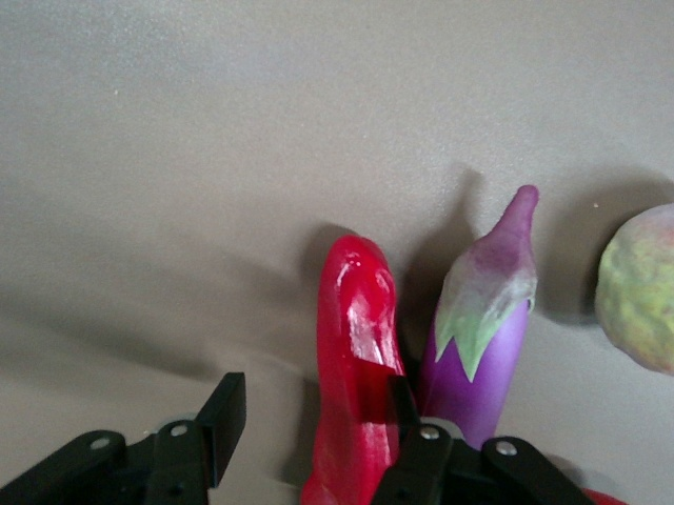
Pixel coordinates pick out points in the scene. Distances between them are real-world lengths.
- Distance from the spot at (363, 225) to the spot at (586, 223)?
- 10.2 cm or so.
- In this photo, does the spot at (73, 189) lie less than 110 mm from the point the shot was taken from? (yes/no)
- No
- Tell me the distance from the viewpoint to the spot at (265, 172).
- Estimated at 15.3 cm.
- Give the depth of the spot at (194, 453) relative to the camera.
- About 10.0 cm.
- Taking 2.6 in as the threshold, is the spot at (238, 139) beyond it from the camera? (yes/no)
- Yes
